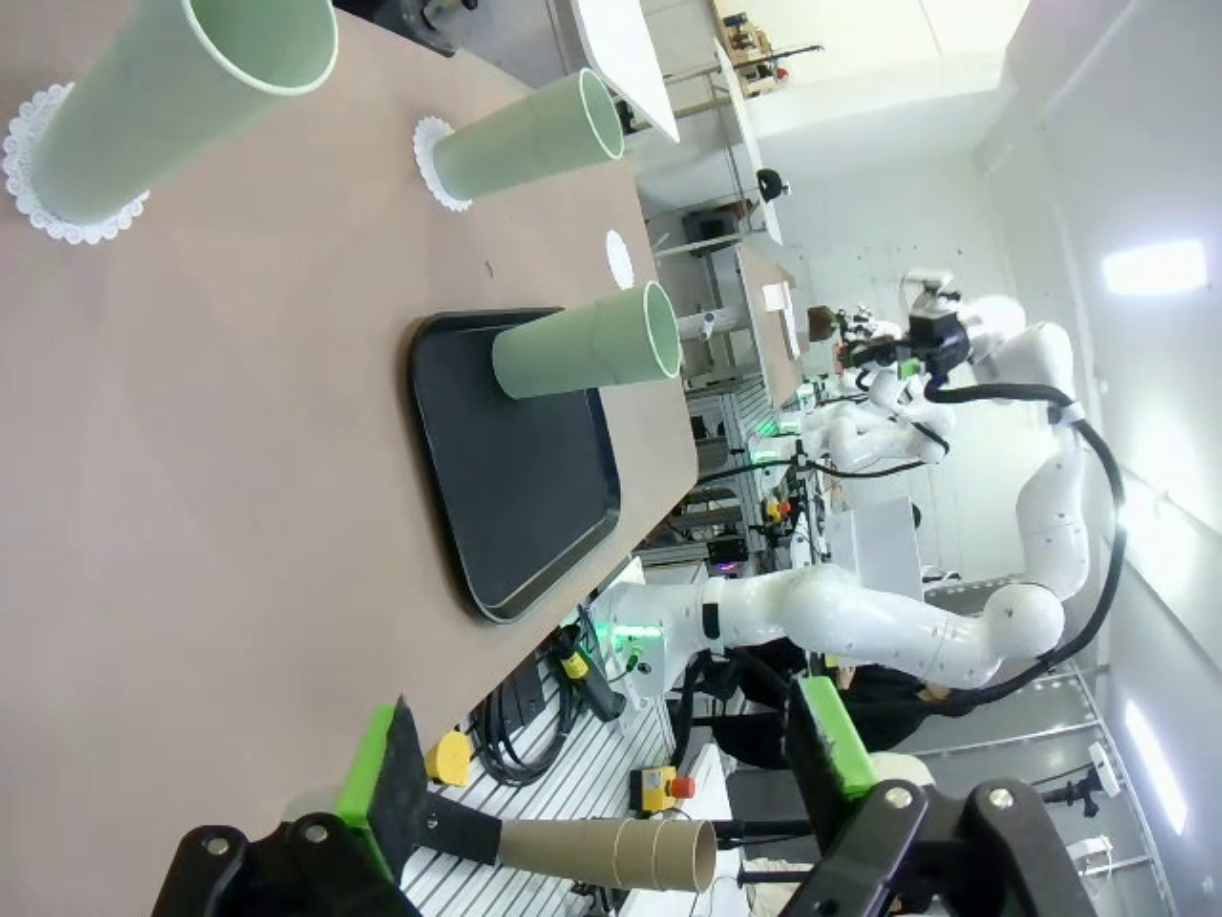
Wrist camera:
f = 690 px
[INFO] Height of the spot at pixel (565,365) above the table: 0.08m.
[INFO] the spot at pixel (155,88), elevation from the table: 0.13m.
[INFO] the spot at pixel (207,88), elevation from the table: 0.14m.
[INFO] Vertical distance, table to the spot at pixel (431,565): 0.00m.
